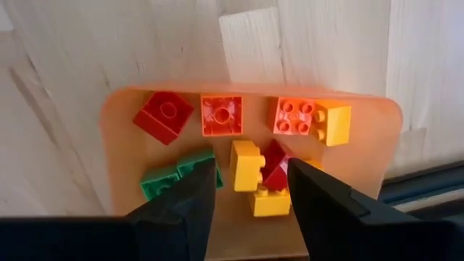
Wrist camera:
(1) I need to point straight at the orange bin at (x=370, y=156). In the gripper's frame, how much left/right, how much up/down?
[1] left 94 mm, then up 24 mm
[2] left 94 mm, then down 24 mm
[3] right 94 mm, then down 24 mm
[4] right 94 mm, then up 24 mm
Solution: [3] right 94 mm, then down 24 mm
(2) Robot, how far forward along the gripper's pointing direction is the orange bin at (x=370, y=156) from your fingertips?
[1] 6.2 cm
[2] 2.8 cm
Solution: [1] 6.2 cm
